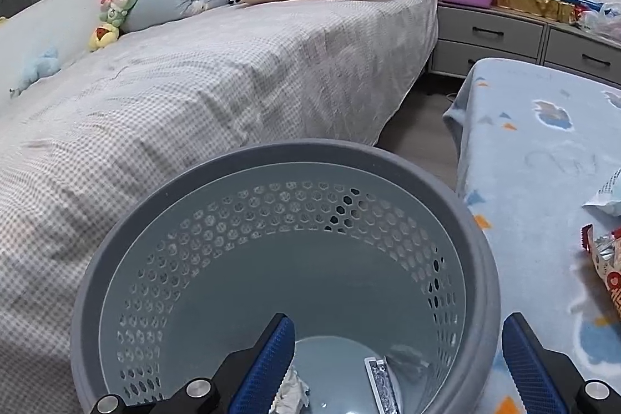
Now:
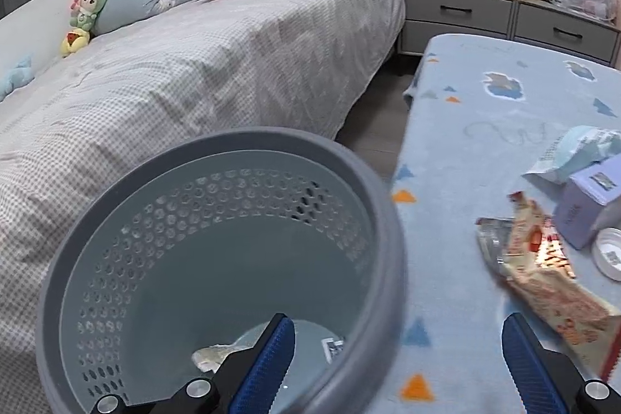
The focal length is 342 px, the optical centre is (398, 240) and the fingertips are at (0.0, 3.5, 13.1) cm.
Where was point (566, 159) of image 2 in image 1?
out of view
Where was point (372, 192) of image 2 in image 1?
[459, 215]
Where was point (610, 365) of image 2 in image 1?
out of view
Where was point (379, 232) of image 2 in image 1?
[474, 257]
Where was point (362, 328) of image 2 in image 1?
[470, 353]
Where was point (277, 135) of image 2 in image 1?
[345, 149]
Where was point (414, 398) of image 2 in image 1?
out of view
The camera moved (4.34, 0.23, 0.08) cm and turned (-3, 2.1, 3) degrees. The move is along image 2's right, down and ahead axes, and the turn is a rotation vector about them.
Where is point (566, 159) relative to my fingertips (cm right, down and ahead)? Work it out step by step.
In image 1: out of view, so can't triangulate
Depth by eye ≈ 22.6 cm
Right of the camera ≈ 12.5 cm
Down from the camera ≈ -6.0 cm
Offset = (right, down, depth) - fingertips = (12.5, -6.0, 22.6) - (0.0, 3.5, 13.1) = (12.5, -9.5, 9.5) cm
If I closed now, would that point be between the fingertips? no
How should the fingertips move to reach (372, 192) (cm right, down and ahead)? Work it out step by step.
In image 1: (459, 215)
Lens distortion: small
Without the rotation = (459, 215) rotated by (3, -2.1, -3) degrees = (445, 194)
Parallax in x = 445 - 372 = 73 px
Pixels from centre = 445 - 398 = 47 px
Depth = (focal length * move right - pixels from centre * move ahead) / parallax = (342 * 4.34 - 47 * 0.08) / 73 = (1484.28 - 3.76) / 73 = 1480.52 / 73 = 20.3 cm
Right of the camera = (x - centre x) * depth / focal length = (372 - 398) * 20.3 / 342 = -1.5 cm
Down from the camera = (y - centre y) * depth / focal length = (192 - 240) * 20.3 / 342 = -2.8 cm
Offset = (right, down, depth) - fingertips = (-1.5, -2.8, 20.3) - (0.0, 3.5, 13.1) = (-1.5, -6.3, 7.2) cm
If I closed now, would that point be between the fingertips? no
